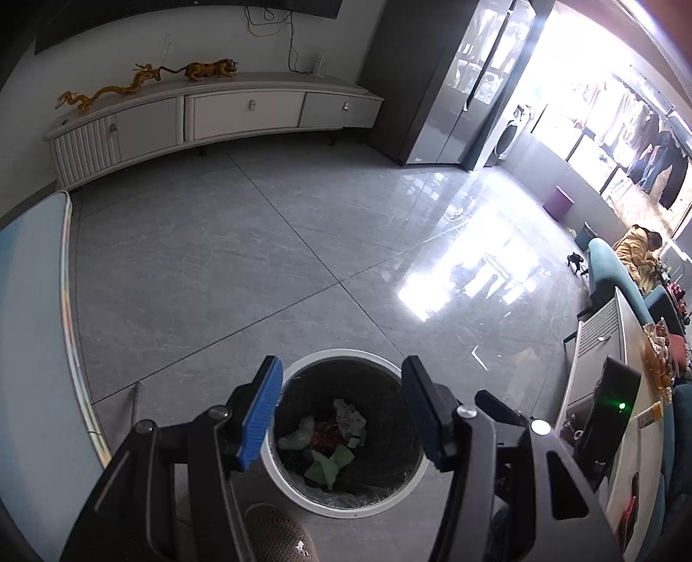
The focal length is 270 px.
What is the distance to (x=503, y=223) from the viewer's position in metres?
1.625

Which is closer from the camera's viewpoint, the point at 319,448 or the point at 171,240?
the point at 319,448

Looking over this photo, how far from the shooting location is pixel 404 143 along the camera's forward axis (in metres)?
1.473

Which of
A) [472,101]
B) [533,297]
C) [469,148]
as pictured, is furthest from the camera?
[469,148]

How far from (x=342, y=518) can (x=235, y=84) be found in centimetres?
139.3

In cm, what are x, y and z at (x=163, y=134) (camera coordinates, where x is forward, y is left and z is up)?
(78.0, 75.1, 66.1)

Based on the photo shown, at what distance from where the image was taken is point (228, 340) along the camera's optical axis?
2.036ft

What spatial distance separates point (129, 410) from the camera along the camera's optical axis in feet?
1.390

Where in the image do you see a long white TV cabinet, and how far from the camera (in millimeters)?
[242, 113], 967 millimeters

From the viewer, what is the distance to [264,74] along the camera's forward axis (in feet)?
3.293

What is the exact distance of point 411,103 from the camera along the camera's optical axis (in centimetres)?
128.1

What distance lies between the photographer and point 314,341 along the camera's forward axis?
0.693 metres

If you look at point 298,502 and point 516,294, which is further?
point 516,294

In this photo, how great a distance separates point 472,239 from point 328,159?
910mm

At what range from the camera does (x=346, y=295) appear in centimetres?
81.7

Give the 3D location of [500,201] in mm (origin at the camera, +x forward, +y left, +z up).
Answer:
(1920, -1376, 781)

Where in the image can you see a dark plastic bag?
(301,486)

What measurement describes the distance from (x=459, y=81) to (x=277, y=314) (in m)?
1.667

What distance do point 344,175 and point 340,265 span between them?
2.147ft
